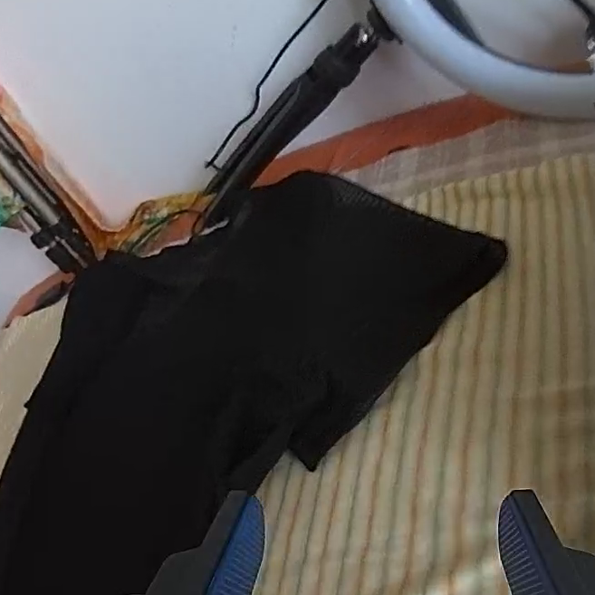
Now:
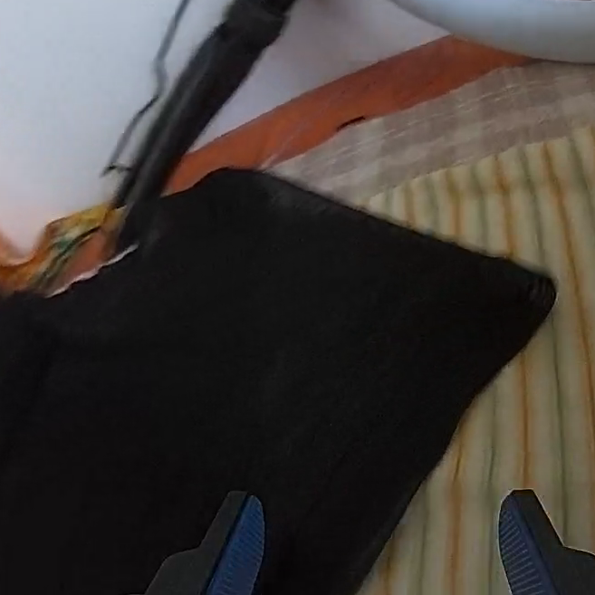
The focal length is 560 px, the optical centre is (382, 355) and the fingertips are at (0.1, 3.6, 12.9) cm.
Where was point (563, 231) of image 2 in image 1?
[521, 221]
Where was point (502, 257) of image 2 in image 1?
[479, 233]
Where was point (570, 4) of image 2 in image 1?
[554, 77]
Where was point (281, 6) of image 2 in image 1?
[356, 61]
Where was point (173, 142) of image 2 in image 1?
[263, 150]
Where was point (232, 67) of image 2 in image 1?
[315, 100]
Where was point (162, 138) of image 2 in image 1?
[255, 146]
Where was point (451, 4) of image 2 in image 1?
[473, 72]
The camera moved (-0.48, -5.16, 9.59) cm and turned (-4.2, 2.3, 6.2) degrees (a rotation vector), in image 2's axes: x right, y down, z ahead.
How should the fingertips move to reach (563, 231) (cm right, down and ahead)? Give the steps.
In image 1: (521, 221)
Lens distortion: significant, but it mostly cancels in the depth
With the camera's turn undone = (521, 221) rotated by (4.2, -2.3, -6.2) degrees = (482, 165)
Parallax in x = 482 - 563 = -81 px
Pixels from centre = 482 - 382 = 100 px
Depth = (focal length × move right - pixels from centre × move ahead) / parallax = (560 × (-0.48) - 100 × 9.59) / (-81) = (-268.8 - 959) / (-81) = -1227.8 / (-81) = 15.2 cm
Right of the camera ≈ 5.2 cm
Down from the camera ≈ -3.6 cm
From the fingertips = (right, down, depth) - fingertips = (5.2, -3.6, 15.2) - (0.1, 3.6, 12.9) = (5.1, -7.2, 2.3) cm
Would closing now pinch that exact spot? no
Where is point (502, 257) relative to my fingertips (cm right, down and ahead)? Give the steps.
In image 1: (479, 233)
Lens distortion: small
With the camera's turn undone = (479, 233) rotated by (4.2, -2.3, -6.2) degrees = (442, 181)
Parallax in y = 181 - 257 = -76 px
Pixels from centre = 181 - 355 = -174 px
Depth = (focal length × move down - pixels from centre × move ahead) / parallax = (560 × (-5.16) - (-174) × 9.59) / (-76) = (-2889.6 - (-1668.66)) / (-76) = -1220.94 / (-76) = 16.1 cm
Right of the camera = (x - centre x) × depth / focal length = (502 - 382) × 16.1 / 560 = 3.5 cm
Down from the camera = (y - centre y) × depth / focal length = (257 - 355) × 16.1 / 560 = -2.8 cm
From the fingertips = (right, down, depth) - fingertips = (3.5, -2.8, 16.1) - (0.1, 3.6, 12.9) = (3.4, -6.4, 3.2) cm
Would closing now pinch that exact spot? no
